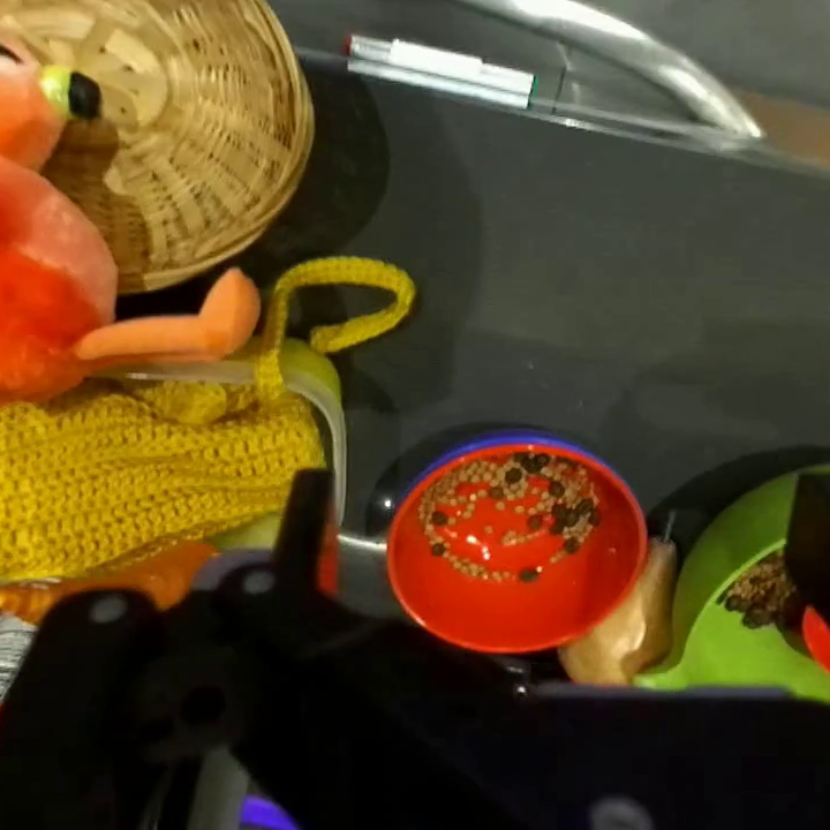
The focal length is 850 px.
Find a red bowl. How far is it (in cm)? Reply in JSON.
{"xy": [508, 586], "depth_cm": 51.4}
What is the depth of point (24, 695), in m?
0.092
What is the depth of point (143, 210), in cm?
42.1
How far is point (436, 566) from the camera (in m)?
0.505
